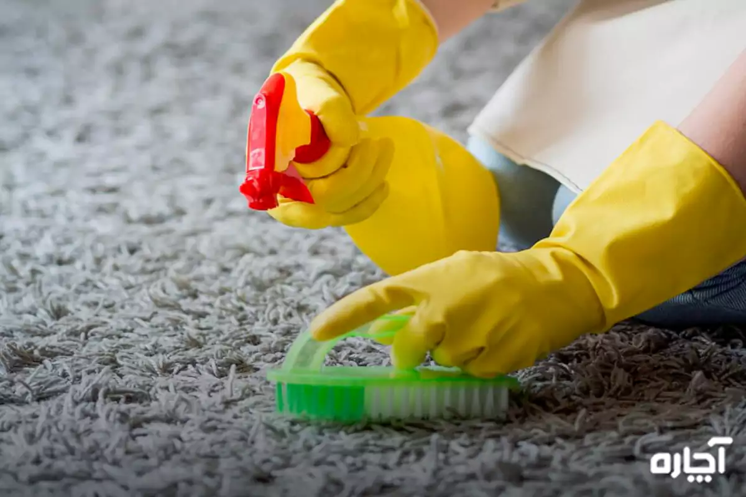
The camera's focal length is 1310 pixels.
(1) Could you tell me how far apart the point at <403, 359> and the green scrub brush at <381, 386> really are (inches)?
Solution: ~0.8 inches
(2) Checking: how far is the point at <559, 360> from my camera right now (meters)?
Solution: ~0.834 meters
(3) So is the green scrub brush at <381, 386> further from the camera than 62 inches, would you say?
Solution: No
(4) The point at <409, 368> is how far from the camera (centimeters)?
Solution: ~76.8 centimeters
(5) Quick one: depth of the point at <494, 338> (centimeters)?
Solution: ~75.3 centimeters
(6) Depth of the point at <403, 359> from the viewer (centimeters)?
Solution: ~76.2 centimeters
